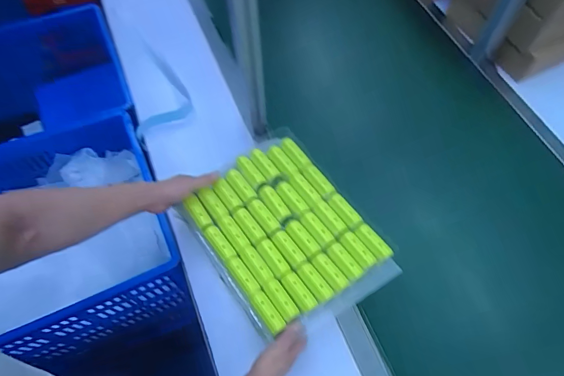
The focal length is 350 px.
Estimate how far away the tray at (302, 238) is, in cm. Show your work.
Edges: (235, 159), (342, 312)
True size ≈ 34.5 cm
Size in pixels = √((342 − 235)² + (312 − 159)²) = 187 px
Distance = focal length × true size / size in pixels = 350 × 34.5 / 187 = 64.6 cm
